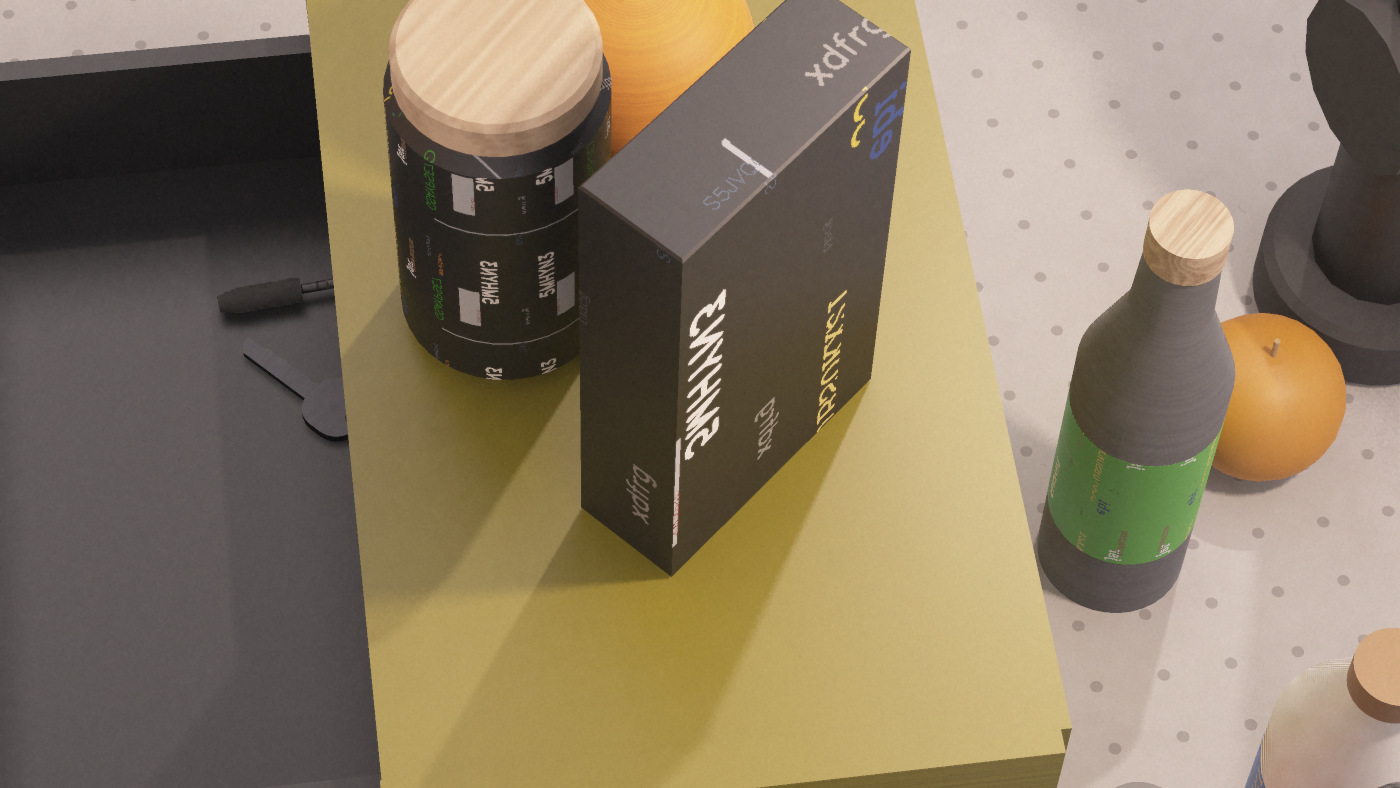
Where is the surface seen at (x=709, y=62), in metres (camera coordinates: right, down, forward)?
(0.003, -0.104, 1.082)

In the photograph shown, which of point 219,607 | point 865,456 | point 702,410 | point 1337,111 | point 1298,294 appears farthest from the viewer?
point 1298,294

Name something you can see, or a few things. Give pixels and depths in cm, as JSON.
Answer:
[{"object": "bottle", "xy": [1143, 418], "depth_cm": 127.6}, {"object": "plug", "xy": [268, 294], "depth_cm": 120.6}]

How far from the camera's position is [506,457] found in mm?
1075

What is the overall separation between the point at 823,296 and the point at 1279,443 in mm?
427

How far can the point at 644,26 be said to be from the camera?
1075mm

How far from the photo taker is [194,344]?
3.952 feet

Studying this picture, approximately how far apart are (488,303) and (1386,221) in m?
0.49

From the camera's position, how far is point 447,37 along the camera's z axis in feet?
3.26

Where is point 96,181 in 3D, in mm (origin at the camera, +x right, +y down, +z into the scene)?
(-217, -77, 1241)

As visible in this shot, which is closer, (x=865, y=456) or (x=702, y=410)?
(x=702, y=410)

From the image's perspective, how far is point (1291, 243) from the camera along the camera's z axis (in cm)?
145.4

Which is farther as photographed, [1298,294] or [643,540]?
[1298,294]

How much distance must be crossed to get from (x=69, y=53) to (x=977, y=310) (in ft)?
1.90

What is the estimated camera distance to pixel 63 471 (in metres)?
1.18

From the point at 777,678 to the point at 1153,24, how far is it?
61.0 centimetres

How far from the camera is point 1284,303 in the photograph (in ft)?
4.74

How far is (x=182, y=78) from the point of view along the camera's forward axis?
1.20m
